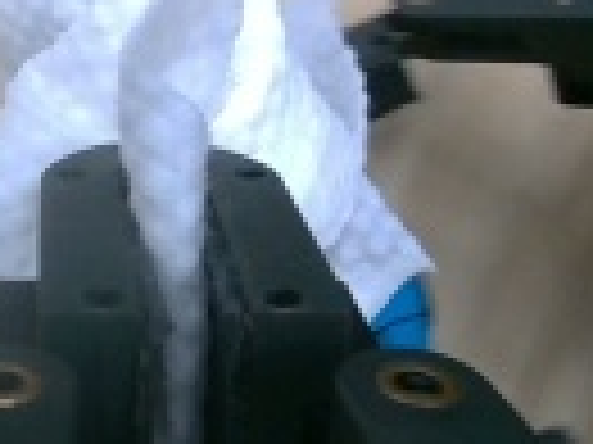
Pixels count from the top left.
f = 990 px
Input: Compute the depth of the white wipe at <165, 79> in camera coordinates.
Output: 9.4 centimeters
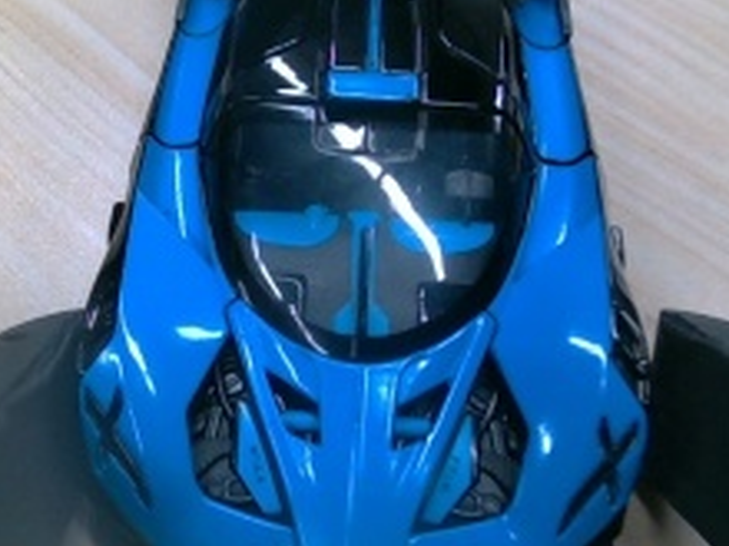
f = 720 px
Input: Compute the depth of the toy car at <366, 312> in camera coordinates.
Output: 7.7 centimeters
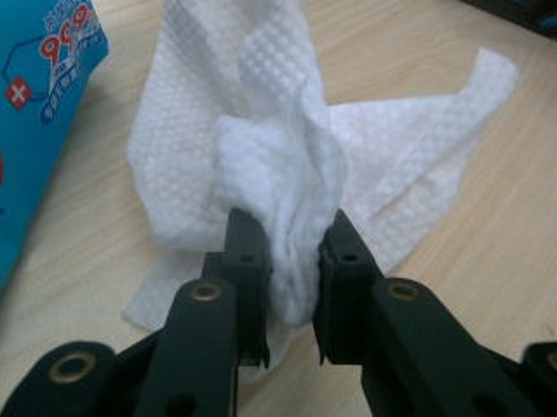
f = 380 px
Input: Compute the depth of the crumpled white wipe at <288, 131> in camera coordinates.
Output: 10.5 centimeters
